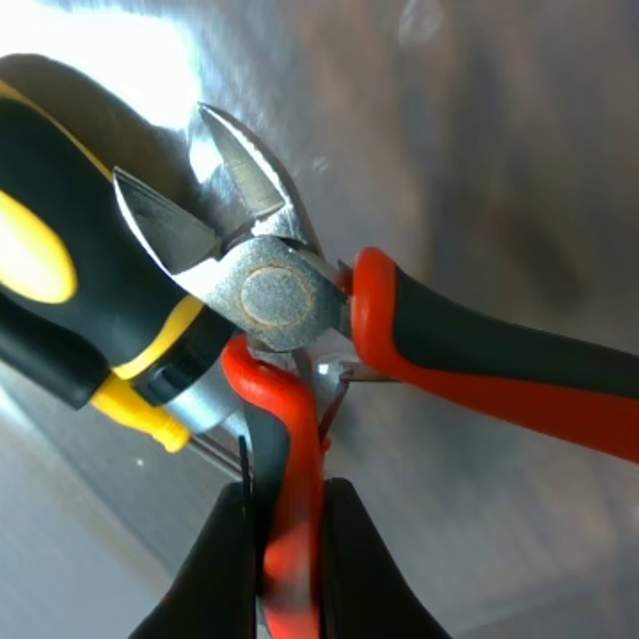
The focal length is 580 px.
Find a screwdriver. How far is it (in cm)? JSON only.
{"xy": [11, 185], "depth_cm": 9.1}
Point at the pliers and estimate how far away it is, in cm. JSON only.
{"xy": [579, 391], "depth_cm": 7.5}
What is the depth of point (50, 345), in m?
0.11
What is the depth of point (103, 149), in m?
0.12
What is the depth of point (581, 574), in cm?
15.7
